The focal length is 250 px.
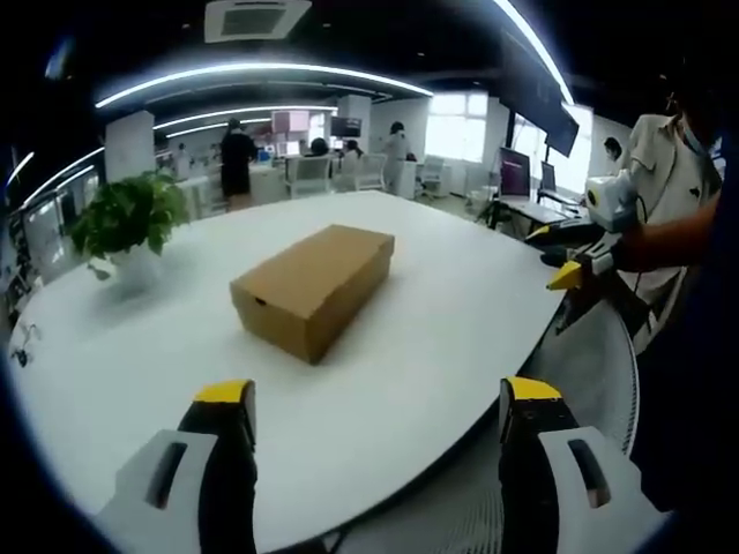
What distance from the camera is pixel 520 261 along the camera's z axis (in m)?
0.666

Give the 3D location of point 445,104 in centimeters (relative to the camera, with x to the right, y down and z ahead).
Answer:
(154.7, -396.1, 449.3)

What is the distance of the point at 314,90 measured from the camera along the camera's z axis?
4.925 m

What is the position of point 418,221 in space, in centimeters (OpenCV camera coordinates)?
(15.5, -20.9, 91.8)

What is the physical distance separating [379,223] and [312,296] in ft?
1.960

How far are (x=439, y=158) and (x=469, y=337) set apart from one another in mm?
4974

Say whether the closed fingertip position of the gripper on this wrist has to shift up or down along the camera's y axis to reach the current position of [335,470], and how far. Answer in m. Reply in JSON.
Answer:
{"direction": "down", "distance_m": 0.153}

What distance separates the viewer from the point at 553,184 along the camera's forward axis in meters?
1.554

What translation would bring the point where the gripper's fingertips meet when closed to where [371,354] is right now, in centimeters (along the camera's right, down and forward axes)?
(-0.8, 6.6, 21.9)

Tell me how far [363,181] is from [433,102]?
3530 mm

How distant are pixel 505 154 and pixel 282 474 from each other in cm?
120.7

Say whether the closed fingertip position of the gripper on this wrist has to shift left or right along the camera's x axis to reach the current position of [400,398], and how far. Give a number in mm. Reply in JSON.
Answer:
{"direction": "right", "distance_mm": 30}

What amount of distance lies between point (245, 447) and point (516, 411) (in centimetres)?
10.3

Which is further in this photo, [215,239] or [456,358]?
[215,239]

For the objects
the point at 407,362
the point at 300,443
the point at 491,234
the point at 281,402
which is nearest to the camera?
the point at 300,443

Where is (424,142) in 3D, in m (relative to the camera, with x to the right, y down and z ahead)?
(1.095, -3.165, 5.139)

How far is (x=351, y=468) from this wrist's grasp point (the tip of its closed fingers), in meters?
0.169

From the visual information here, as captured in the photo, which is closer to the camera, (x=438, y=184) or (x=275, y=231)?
(x=275, y=231)

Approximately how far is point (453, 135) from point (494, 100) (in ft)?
4.279

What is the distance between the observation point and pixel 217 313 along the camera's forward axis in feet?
1.263

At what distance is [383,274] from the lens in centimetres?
50.5

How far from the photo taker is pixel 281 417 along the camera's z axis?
240mm

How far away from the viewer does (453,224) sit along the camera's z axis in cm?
92.1

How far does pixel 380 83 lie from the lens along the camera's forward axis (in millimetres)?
4525

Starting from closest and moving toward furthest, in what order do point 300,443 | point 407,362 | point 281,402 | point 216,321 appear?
point 300,443, point 281,402, point 407,362, point 216,321

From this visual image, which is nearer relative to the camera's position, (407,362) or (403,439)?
(403,439)

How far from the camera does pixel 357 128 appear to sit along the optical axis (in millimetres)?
3514
